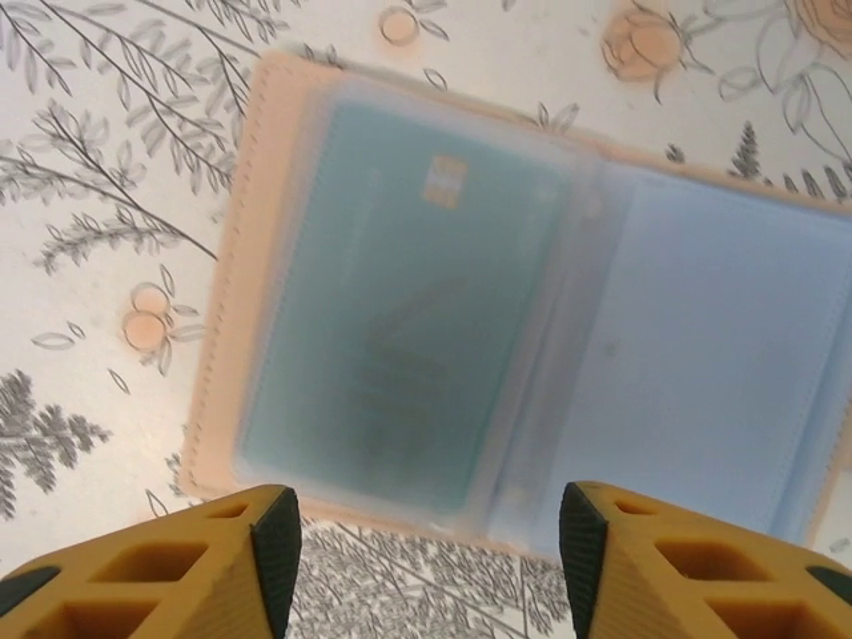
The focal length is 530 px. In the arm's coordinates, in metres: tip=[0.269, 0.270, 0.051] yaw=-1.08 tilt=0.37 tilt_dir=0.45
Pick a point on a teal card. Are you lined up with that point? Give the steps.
Teal card: at (381, 346)
Spot straight below the gripper: (428, 448)
Offset right in the image ~ -0.011 m
Offset up in the image ~ 0.026 m
Image right, in the arm's axes = (cos(yaw), sin(yaw)) = (cos(-1.08), sin(-1.08)) = (0.471, -0.882)
Image up, in the arm's axes = (-sin(yaw), cos(yaw)) = (0.882, 0.471)
Move = offset right * image right + offset up * image up = -0.011 * (0.471, -0.882) + 0.026 * (0.882, 0.471) = (0.018, 0.022) m
New position = tip + move = (0.269, 0.270) + (0.018, 0.022) = (0.287, 0.292) m
Distance to move = sqrt(0.018**2 + 0.022**2) = 0.028 m
Lined up (within 0.02 m)? 0.028 >= 0.02, so no
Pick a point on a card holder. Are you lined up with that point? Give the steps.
Card holder: at (694, 333)
Spot straight below the gripper: (428, 448)
Offset right in the image ~ 0.065 m
Offset up in the image ~ 0.028 m
Image right, in the arm's axes = (cos(yaw), sin(yaw)) = (cos(-1.08), sin(-1.08)) = (0.471, -0.882)
Image up, in the arm's axes = (-sin(yaw), cos(yaw)) = (0.882, 0.471)
Move = offset right * image right + offset up * image up = 0.065 * (0.471, -0.882) + 0.028 * (0.882, 0.471) = (0.055, -0.044) m
New position = tip + move = (0.269, 0.270) + (0.055, -0.044) = (0.324, 0.226) m
Distance to move = sqrt(0.055**2 + (-0.044)**2) = 0.070 m
Lined up (within 0.02 m)? 0.070 >= 0.02, so no
